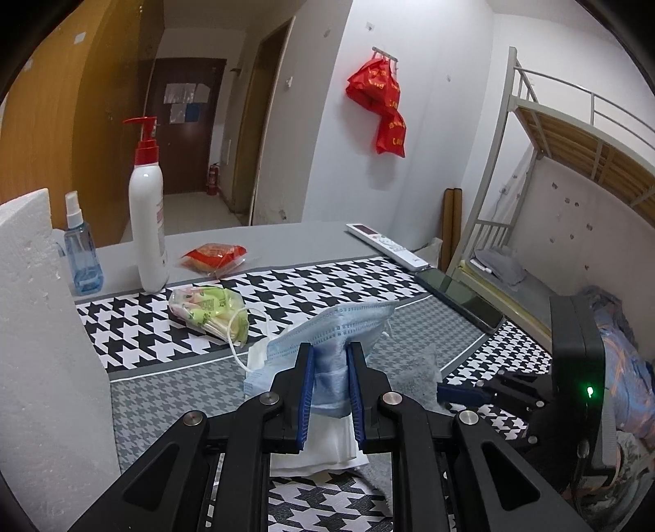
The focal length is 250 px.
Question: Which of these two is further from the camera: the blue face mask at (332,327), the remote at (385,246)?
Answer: The remote.

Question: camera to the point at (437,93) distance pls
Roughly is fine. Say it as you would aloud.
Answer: Fifty-two inches.

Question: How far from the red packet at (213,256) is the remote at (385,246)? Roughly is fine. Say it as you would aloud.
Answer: Twelve inches.

